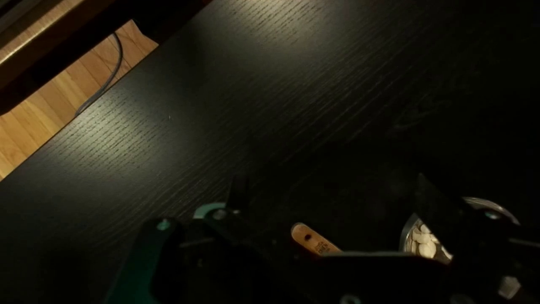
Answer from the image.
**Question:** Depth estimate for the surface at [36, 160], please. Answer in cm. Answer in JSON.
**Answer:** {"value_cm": 37}

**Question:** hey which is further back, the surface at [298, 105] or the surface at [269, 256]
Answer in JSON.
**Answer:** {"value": "surface at [298, 105]"}

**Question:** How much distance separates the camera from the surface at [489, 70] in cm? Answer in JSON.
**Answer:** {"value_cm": 34}

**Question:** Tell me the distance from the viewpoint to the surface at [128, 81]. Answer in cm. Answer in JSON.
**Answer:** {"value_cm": 35}

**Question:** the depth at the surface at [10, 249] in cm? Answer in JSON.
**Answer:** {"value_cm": 39}

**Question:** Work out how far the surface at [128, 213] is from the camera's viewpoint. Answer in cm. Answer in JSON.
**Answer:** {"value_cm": 37}

